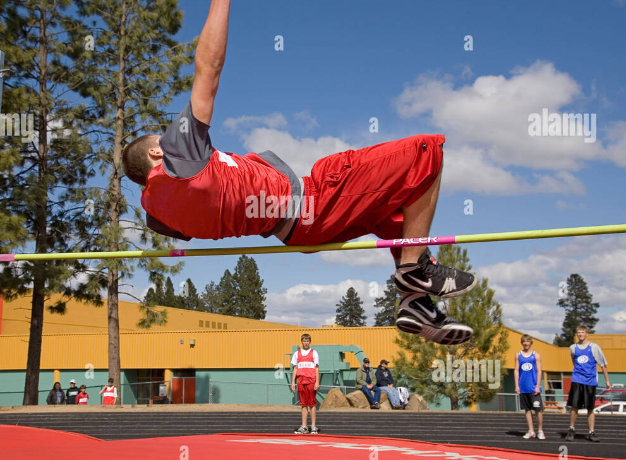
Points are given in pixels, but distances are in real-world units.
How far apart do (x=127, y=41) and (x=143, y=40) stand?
1.34 feet

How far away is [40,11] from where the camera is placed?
16815 millimetres

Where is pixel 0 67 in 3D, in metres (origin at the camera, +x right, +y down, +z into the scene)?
(-3.44, -1.80, 7.22)

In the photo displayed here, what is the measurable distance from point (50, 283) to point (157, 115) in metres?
5.00

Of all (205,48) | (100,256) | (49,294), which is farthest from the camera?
(49,294)

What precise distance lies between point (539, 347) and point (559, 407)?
1499 centimetres

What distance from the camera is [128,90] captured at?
1712 centimetres

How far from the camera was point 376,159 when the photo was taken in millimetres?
2974

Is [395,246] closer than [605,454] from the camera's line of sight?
Yes

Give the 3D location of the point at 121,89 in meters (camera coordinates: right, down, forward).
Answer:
(-4.90, -3.61, 16.94)

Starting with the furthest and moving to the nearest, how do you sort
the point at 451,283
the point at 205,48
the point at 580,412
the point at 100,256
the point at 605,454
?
1. the point at 580,412
2. the point at 605,454
3. the point at 100,256
4. the point at 451,283
5. the point at 205,48

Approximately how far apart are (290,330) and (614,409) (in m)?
12.9

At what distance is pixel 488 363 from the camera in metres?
17.9

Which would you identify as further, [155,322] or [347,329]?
[347,329]

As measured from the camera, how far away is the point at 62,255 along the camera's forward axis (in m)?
4.30

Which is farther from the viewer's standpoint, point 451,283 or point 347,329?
point 347,329

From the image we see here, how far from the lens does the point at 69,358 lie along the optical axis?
97.3ft

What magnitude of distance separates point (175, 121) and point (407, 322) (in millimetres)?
1458

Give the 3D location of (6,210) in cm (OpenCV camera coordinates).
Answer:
(-684, -44, 1461)

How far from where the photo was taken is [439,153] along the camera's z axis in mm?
3020

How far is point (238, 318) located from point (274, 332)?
546 inches

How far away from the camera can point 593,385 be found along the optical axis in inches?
336

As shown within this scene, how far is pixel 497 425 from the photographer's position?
35.6 feet
